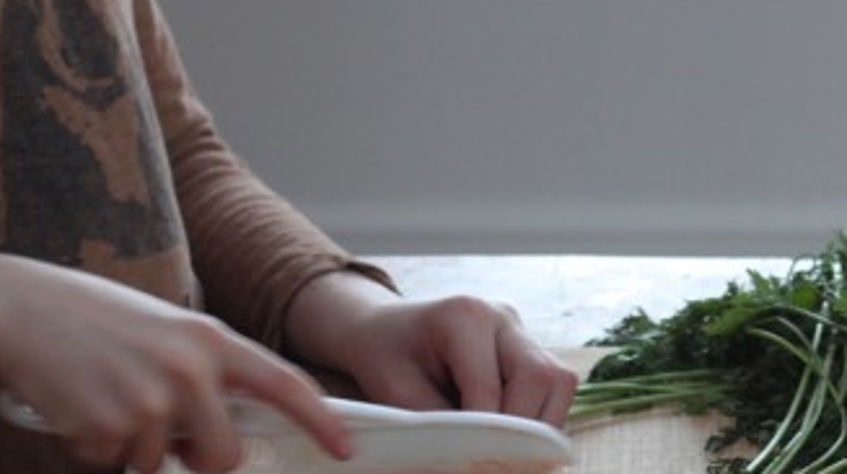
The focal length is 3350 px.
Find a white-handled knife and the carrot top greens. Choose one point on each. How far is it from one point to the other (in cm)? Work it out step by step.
White-handled knife: at (384, 446), depth ≈ 136.0 cm
Carrot top greens: at (830, 420), depth ≈ 144.6 cm
Gap across the image ≈ 18.0 cm
Depth gap = 144.6 − 136.0 = 8.6 cm
Distance = √(gap across the image² + depth gap²) = √(18.0² + 8.6²) = 19.9 cm
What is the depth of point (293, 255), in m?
1.53
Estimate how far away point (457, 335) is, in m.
1.45
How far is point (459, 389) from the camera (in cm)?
145.2
